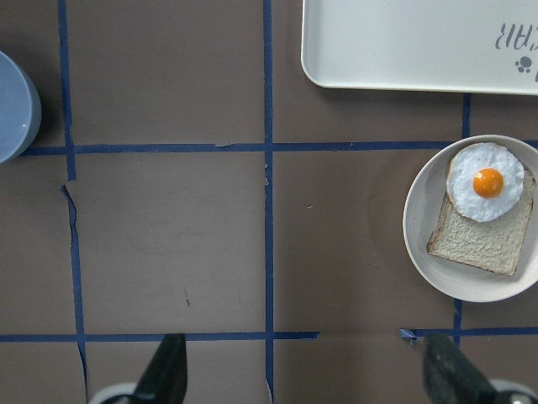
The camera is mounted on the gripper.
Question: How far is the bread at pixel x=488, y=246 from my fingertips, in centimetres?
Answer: 39.5

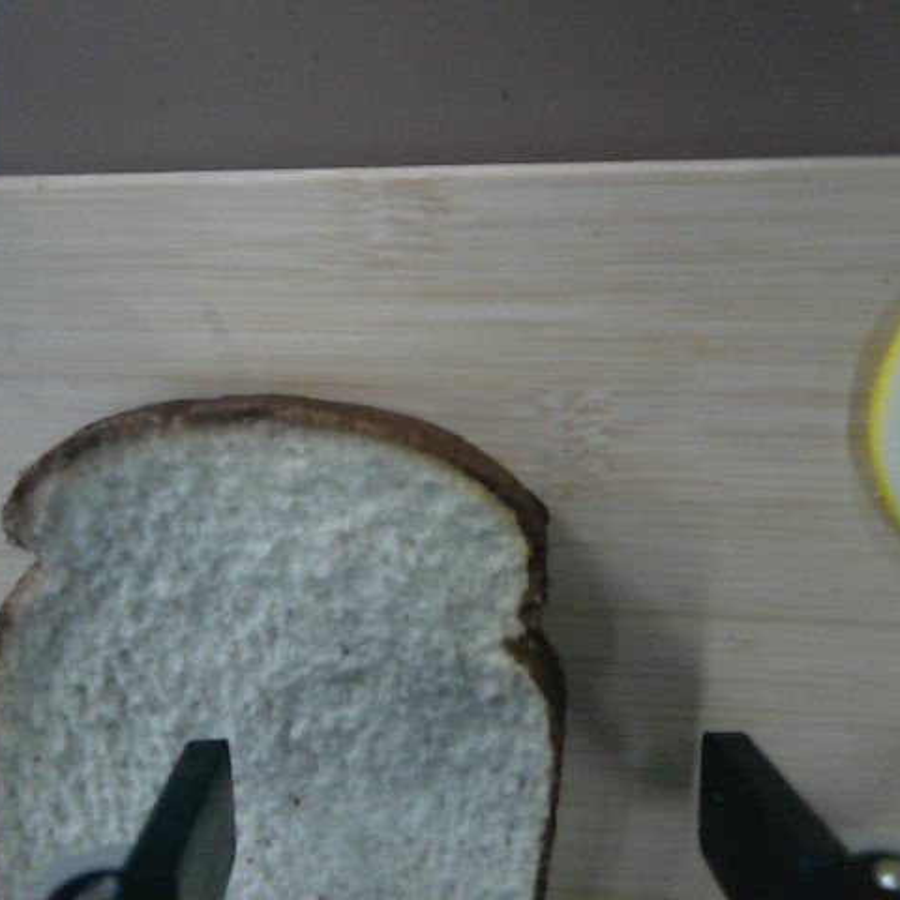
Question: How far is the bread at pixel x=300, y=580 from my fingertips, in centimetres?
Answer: 4.9

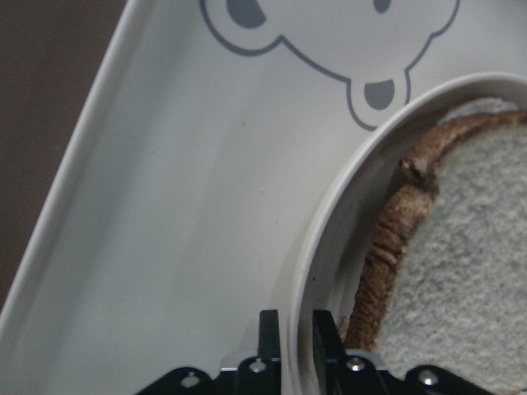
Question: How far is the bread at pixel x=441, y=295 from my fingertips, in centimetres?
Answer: 6.1

